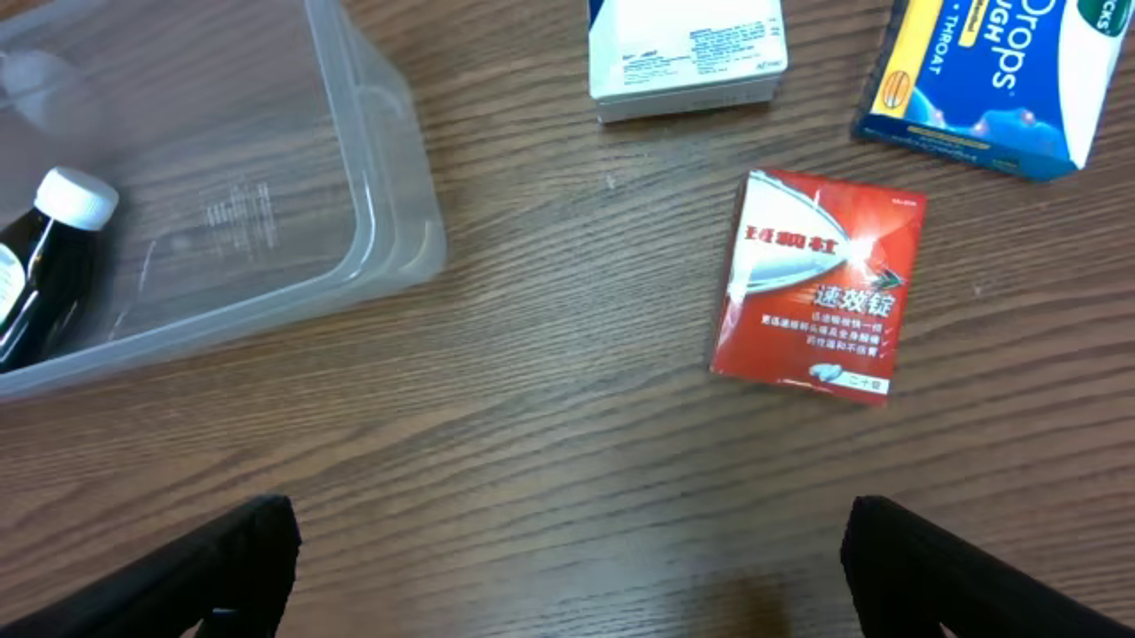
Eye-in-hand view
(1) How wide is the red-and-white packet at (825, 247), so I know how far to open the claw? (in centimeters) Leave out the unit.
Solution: 7.0
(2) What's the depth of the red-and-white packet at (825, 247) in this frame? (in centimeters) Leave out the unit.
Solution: 23.4
